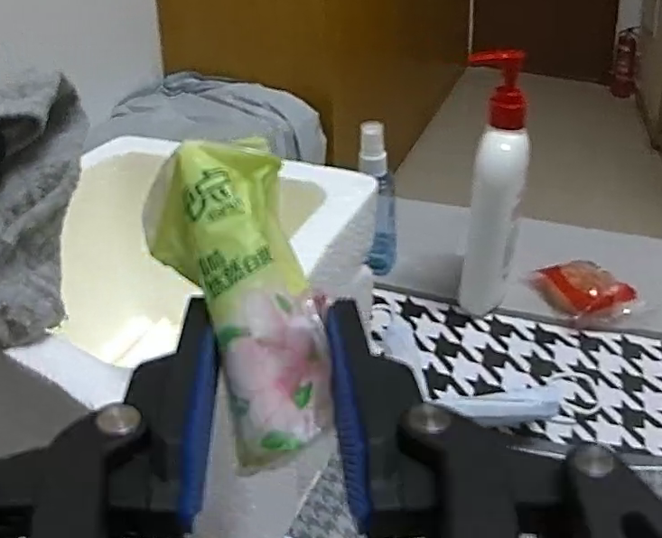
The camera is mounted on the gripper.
Is the houndstooth cloth at pixel column 631, row 387 more in the foreground than the red packet at pixel column 585, row 290? Answer in JSON.
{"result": true}
Is the sock at pixel column 8, row 226 more in the foreground than the white pump bottle at pixel column 492, row 208? Answer in JSON.
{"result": true}
Is point column 407, row 19 more in the foreground than the green tissue pack at pixel column 253, row 270? Answer in JSON.
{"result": false}
Is point column 437, row 446 more in the foreground than point column 461, row 223? Answer in JSON.
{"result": true}
Is point column 480, row 505 more in the foreground than point column 442, row 282? Answer in JSON.
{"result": true}
Is point column 127, row 445 more in the foreground than point column 422, row 54? Answer in JSON.
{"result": true}
